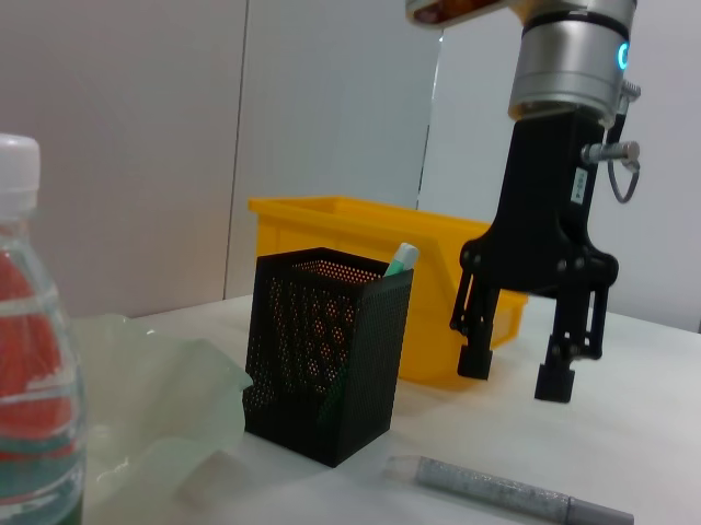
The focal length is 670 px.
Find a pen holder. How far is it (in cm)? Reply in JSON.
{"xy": [326, 316], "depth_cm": 37.5}
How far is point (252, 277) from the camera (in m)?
0.735
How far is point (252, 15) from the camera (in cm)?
65.3
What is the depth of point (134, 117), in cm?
56.6
